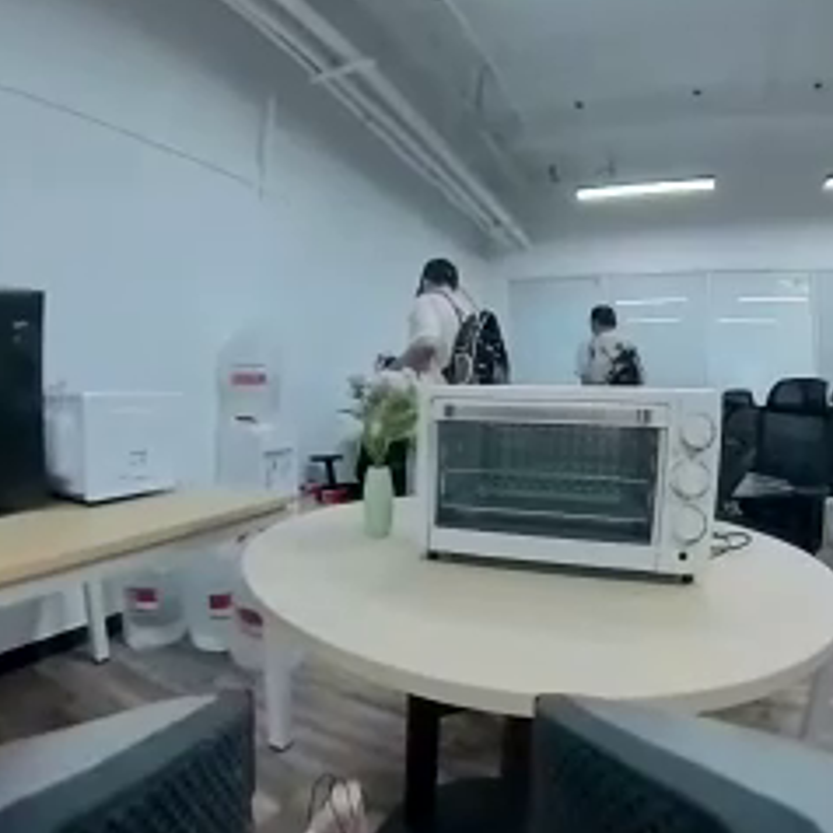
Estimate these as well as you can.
| the toaster oven at [565, 481] longest dimension | 0.442 m. |
